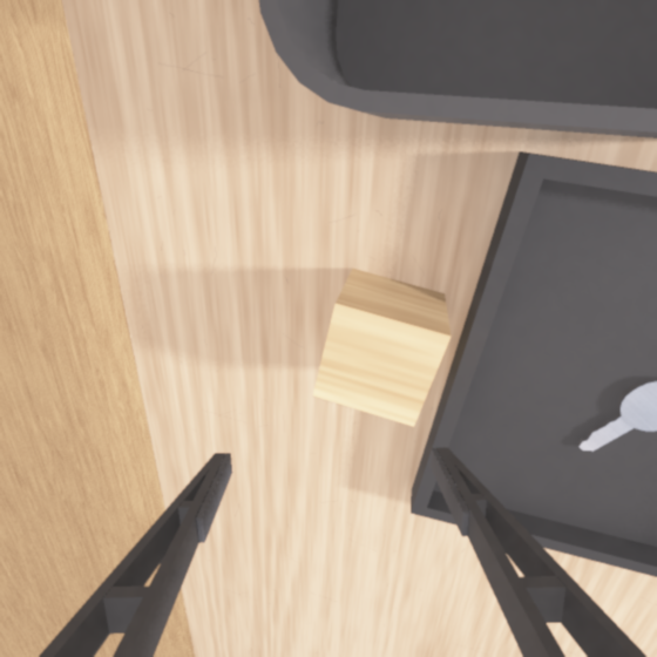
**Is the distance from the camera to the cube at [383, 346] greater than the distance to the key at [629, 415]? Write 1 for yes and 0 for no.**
0

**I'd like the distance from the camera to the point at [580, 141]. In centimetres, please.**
It's roughly 14.2 cm from the lens.

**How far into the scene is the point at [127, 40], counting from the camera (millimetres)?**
157 mm.

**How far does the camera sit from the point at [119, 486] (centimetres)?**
It's 176.1 cm away.

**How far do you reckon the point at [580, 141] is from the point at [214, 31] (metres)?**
About 0.137 m, straight-line.

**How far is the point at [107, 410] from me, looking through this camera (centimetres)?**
The depth is 157.2 cm.

